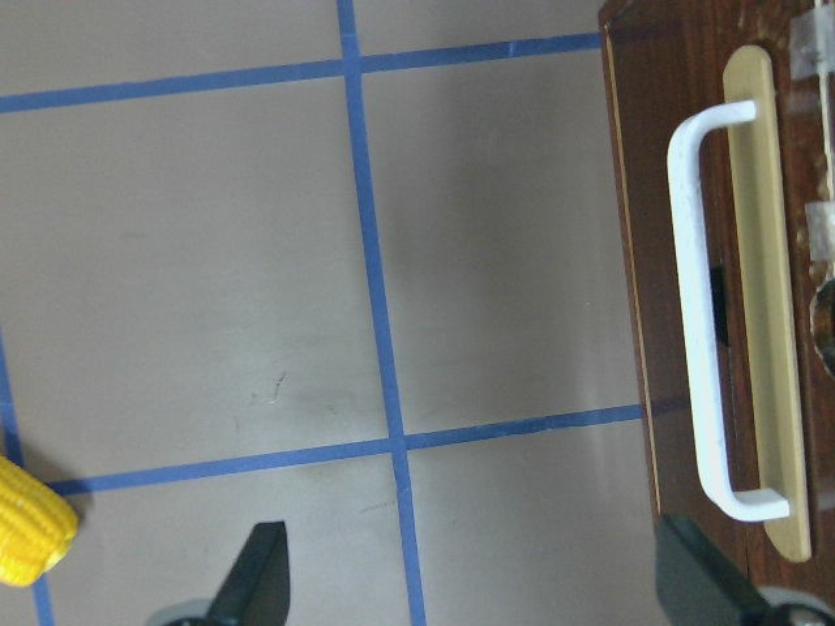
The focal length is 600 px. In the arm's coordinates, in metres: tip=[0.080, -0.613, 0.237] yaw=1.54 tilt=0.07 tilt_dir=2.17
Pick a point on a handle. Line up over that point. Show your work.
Handle: pixel (758, 505)
Spot straight below the gripper: (423, 377)
Offset right in the image ≈ 0.128 m
Offset up in the image ≈ -0.028 m
Image right, in the arm's axes = (cos(yaw), sin(yaw)) = (cos(1.54), sin(1.54)) = (0.031, 1.000)
Image up, in the arm's axes = (-sin(yaw), cos(yaw)) = (-1.000, 0.031)
Move = offset right × image right + offset up × image up = 0.128 × (0.031, 1.000) + (-0.028) × (-1.000, 0.031) = (0.032, 0.127) m
Goal = tip + move = (0.080, -0.613) + (0.032, 0.127) = (0.112, -0.486) m
Distance to move = √(0.032² + 0.127²) = 0.131 m
Lined up to begin with (within 0.02 m)? 0.131 ≥ 0.02, so no
